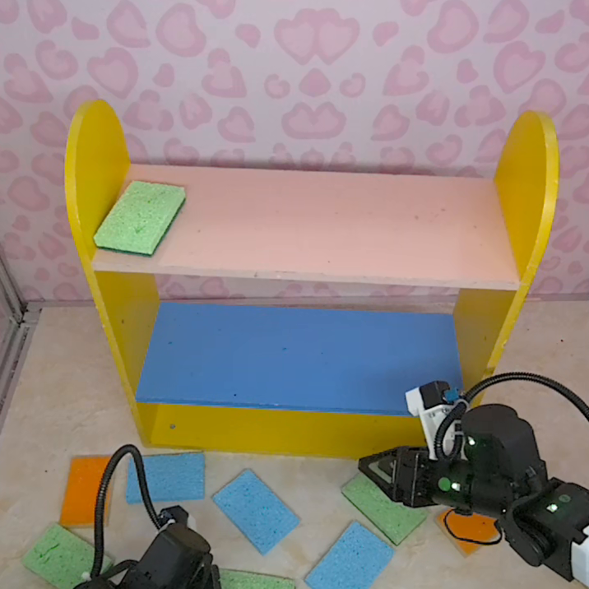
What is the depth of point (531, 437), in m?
0.615
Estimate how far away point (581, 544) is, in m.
0.555
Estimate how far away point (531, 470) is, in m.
0.622
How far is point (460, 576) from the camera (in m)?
0.885
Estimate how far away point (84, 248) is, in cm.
69.1
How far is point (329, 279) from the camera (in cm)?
70.7
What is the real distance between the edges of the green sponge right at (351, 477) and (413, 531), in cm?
12.0
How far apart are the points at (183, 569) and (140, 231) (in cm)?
38.3
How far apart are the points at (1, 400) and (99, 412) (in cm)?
19.7
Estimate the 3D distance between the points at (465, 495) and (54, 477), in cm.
64.7
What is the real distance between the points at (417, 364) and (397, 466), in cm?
27.5
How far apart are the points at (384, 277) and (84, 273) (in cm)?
34.9
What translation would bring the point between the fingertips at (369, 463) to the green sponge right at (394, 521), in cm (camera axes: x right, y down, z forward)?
5.4, 10.6, 11.5
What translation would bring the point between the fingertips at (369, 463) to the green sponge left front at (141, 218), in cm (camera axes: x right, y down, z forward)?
-28.0, -30.3, -7.4
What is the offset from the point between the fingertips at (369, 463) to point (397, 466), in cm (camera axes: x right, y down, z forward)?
2.1, -1.0, -8.1
